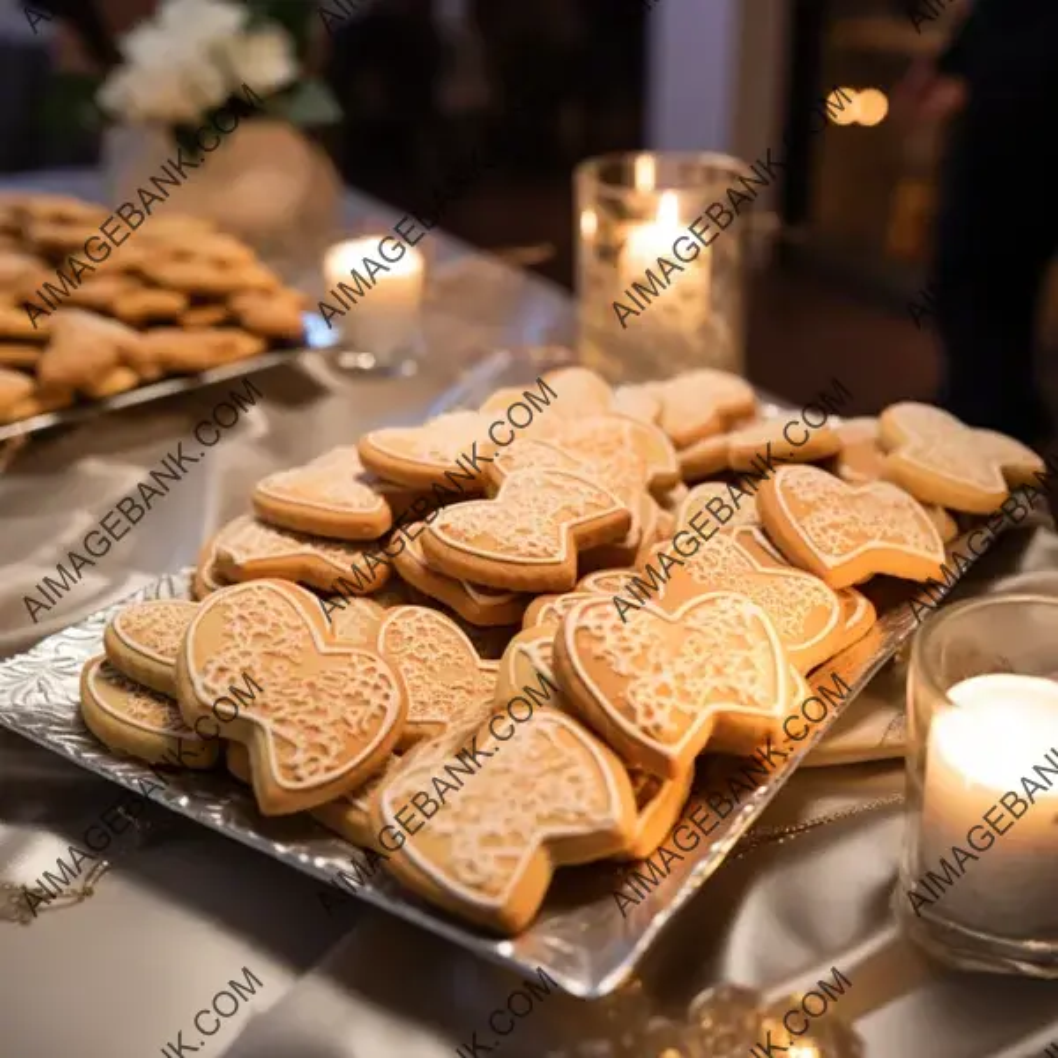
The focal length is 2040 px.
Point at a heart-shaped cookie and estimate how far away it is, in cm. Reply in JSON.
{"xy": [505, 817], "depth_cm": 59.7}
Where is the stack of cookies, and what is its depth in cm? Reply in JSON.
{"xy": [535, 623], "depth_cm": 67.1}
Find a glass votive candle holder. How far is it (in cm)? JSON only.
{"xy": [662, 261], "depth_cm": 96.4}
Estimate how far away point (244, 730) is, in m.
0.627
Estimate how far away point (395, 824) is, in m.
0.602
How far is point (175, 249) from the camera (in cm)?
102.9
